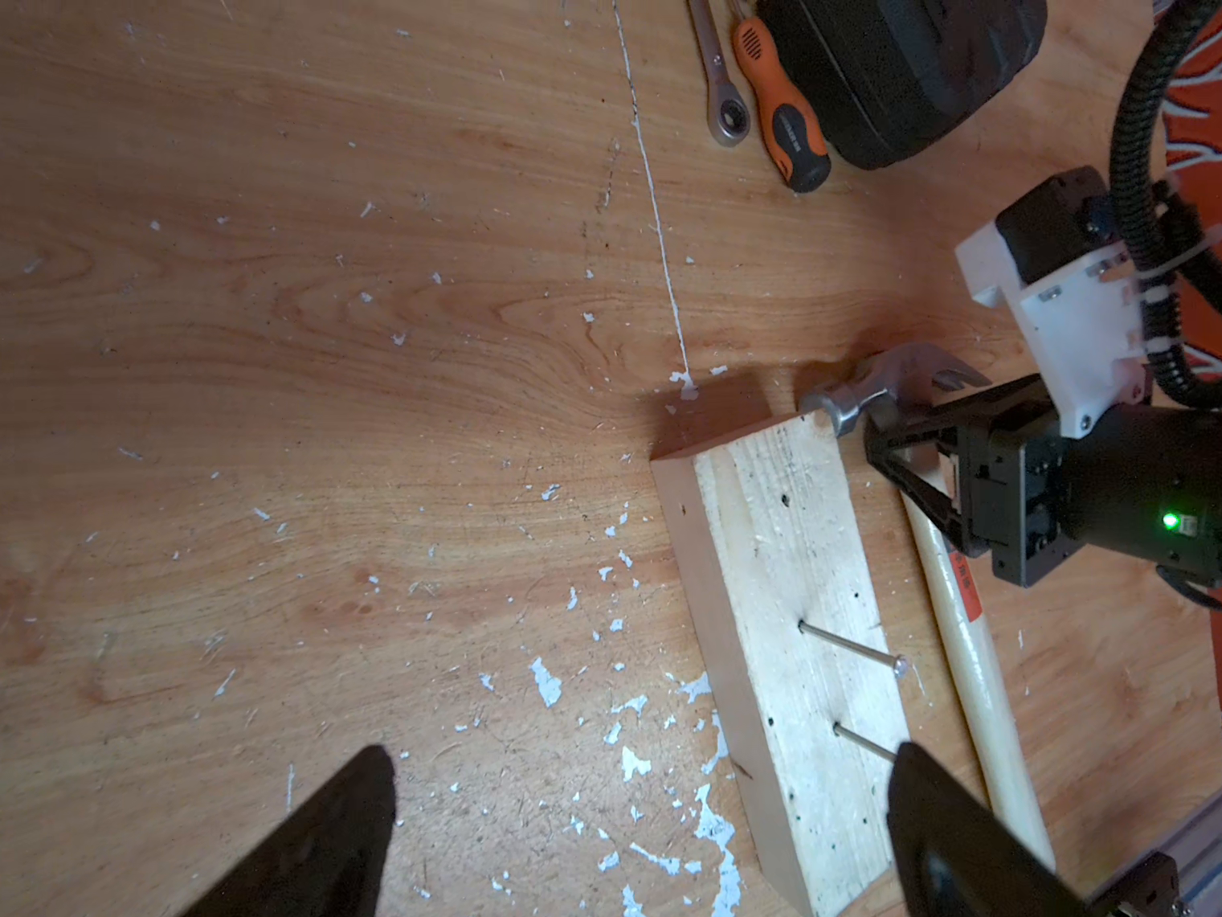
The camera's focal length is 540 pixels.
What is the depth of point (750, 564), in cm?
22.7
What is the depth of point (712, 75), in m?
0.275
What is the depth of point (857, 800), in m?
0.246
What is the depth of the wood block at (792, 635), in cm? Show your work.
Real size: about 20.3 cm
Edges: (739, 433), (860, 894)
Apparent size = sqrt((860 - 739)^2 + (894 - 433)^2) = 477 px
Distance from the camera = focal length * real size / apparent size = 540 * 20.3 / 477 = 23.0 cm
